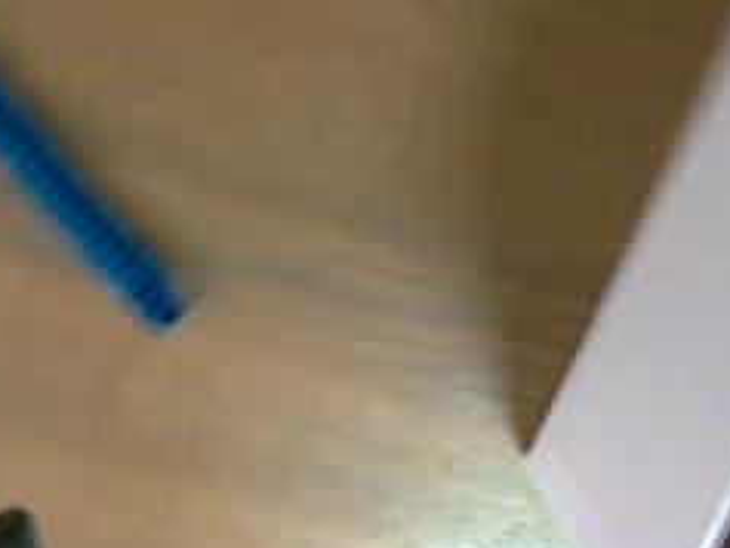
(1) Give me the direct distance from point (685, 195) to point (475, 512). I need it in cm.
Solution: about 11.9 cm
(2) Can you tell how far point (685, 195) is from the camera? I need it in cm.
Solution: about 27.4 cm
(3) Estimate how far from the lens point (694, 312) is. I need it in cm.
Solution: about 25.1 cm
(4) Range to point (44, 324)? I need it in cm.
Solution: about 27.8 cm
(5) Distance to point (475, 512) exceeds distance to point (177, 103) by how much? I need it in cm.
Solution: about 5.2 cm
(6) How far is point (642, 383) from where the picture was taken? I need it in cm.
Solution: about 26.2 cm
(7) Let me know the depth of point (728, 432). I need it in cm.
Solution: about 22.1 cm
